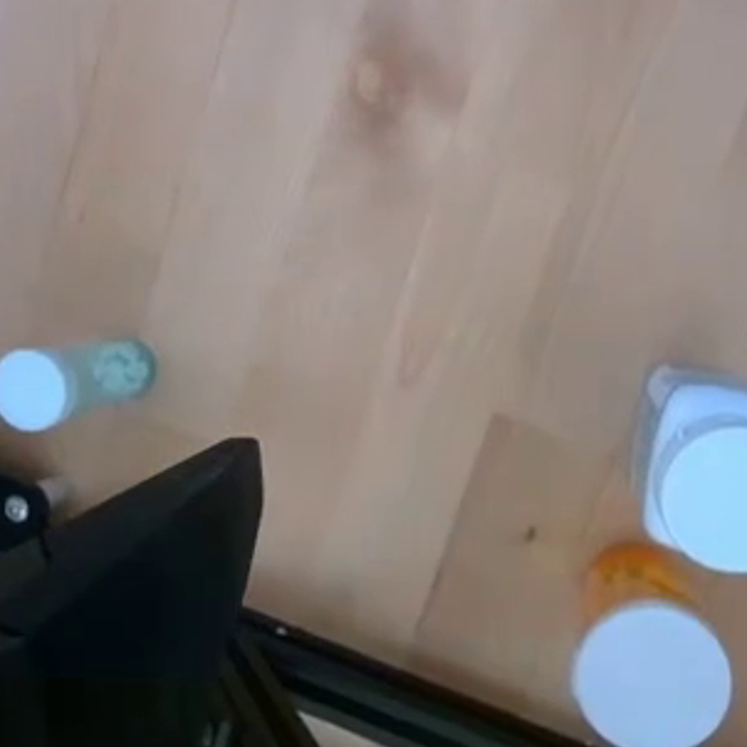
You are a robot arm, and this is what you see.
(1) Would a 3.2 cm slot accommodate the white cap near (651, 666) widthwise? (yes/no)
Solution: No
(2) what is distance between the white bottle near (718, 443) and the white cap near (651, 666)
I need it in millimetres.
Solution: Around 72 mm, point to point.
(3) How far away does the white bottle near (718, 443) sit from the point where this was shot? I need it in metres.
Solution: It's about 0.207 m away.
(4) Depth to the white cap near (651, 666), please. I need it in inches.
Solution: I'd say 9.1 in.
